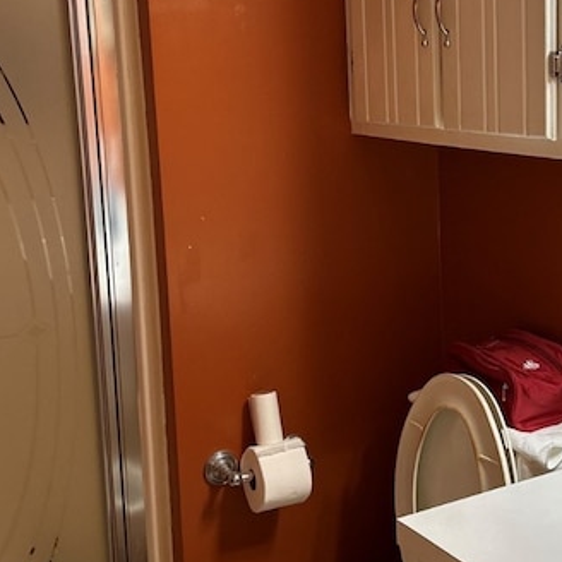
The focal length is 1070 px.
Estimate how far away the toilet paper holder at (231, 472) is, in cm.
215.0
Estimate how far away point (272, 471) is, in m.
2.121
